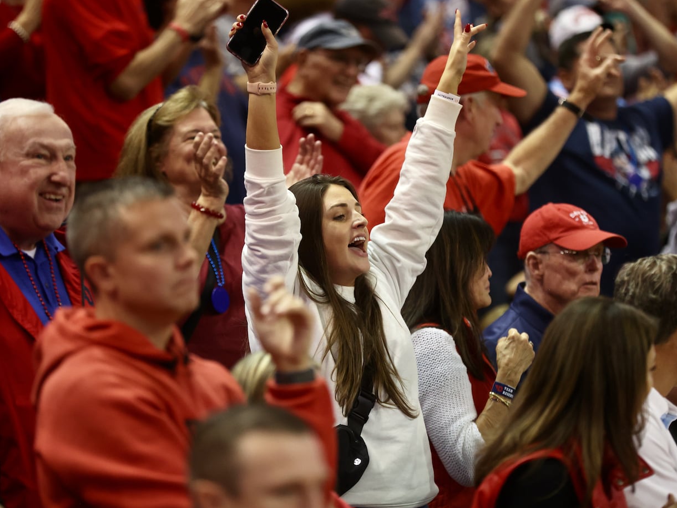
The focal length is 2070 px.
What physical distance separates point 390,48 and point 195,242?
7337 mm

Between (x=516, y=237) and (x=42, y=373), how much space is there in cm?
773

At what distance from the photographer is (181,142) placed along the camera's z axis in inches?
284

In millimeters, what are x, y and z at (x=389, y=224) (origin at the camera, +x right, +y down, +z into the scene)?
(161, -95, 6546)

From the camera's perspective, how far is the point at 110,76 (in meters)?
9.07

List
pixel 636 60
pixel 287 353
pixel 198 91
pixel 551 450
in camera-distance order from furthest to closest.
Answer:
1. pixel 636 60
2. pixel 198 91
3. pixel 551 450
4. pixel 287 353

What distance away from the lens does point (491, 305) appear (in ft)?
36.6

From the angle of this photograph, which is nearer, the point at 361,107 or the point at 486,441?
the point at 486,441

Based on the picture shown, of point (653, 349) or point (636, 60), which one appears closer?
point (653, 349)

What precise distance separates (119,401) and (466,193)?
15.7ft

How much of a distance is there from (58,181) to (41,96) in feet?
11.8

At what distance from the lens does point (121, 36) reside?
9041mm

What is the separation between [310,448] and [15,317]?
229 cm

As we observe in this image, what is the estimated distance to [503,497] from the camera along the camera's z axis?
4.89 metres

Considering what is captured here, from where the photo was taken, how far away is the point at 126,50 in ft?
29.5

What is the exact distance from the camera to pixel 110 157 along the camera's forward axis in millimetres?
9048

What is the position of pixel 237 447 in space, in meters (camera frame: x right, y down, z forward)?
(-0.17, 0.32, 3.43)

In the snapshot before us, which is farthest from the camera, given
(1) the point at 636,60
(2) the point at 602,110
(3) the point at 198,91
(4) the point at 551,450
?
(1) the point at 636,60

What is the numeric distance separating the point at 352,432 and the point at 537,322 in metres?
2.00

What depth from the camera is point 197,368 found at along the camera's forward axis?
428 cm

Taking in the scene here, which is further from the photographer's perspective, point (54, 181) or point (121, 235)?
point (54, 181)

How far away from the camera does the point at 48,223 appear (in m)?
6.05

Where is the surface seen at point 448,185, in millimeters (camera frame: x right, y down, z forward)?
(442, -276, 8287)
